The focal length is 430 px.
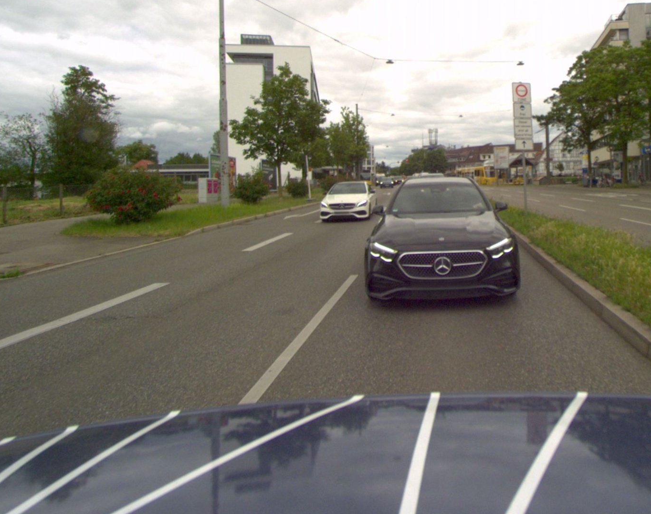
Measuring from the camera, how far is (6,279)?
9.48 meters

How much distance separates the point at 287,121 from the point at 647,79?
2724 centimetres

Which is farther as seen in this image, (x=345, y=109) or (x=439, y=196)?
(x=345, y=109)

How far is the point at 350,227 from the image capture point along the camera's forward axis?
587 inches

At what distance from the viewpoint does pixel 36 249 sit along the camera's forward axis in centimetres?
1336

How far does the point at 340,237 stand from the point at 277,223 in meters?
5.29

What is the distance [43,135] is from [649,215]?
182 feet

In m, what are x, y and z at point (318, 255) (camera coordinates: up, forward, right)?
(0.06, 10.03, -0.05)

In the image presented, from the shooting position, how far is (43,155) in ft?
173

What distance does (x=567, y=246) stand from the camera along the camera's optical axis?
6745 mm

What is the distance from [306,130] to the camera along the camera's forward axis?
27.1 metres

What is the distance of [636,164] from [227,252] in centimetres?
5976

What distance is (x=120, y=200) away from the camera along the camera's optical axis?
15.2 meters

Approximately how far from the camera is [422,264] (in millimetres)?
4930

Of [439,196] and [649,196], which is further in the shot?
[649,196]

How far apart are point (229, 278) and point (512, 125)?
26.4 ft

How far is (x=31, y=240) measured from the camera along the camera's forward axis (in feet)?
49.3

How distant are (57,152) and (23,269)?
4659cm

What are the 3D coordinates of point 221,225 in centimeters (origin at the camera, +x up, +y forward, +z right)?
(119, 1635, -331)

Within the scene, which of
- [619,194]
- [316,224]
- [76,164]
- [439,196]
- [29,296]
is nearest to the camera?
[439,196]

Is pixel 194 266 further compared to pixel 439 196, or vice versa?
pixel 194 266

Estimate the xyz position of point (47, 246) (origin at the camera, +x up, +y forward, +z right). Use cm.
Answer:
(46, 1371, -691)

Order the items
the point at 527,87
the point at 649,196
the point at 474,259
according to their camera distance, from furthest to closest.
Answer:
the point at 649,196, the point at 527,87, the point at 474,259
